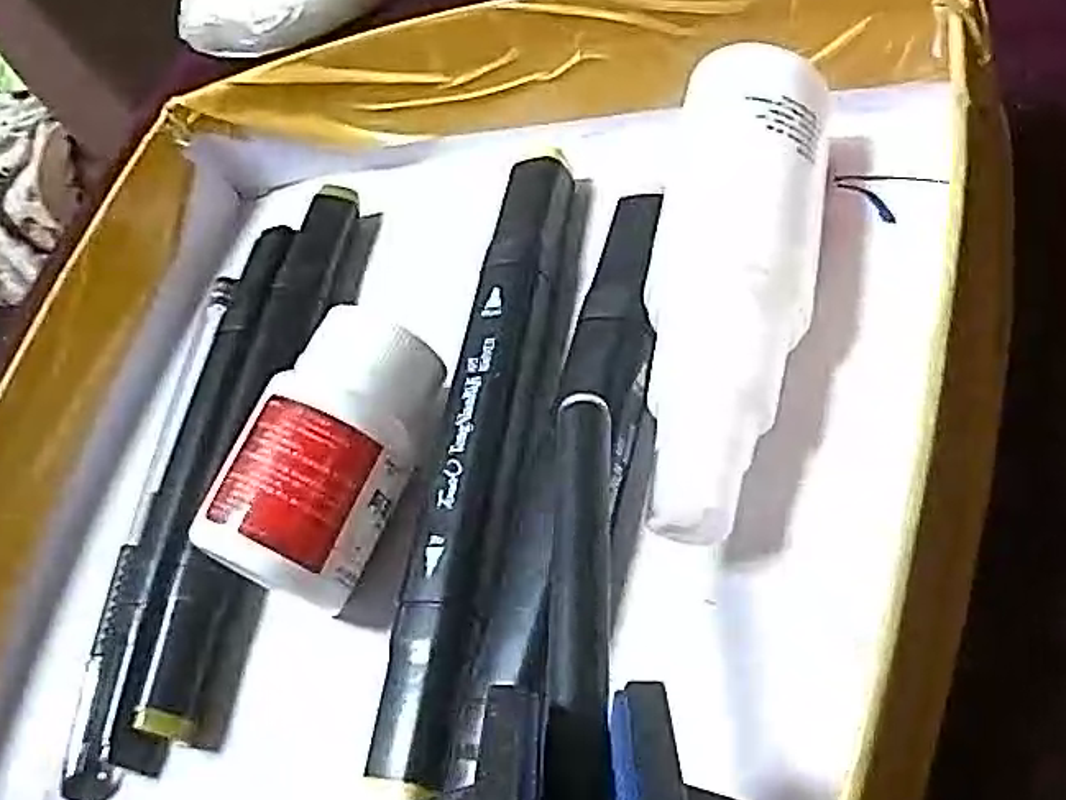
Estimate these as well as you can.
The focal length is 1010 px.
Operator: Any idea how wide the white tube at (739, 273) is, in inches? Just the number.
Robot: 1.2
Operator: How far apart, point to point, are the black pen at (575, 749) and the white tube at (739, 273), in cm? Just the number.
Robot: 8.4
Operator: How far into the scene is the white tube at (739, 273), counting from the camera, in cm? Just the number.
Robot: 16.2
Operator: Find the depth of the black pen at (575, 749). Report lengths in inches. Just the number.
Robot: 4.6
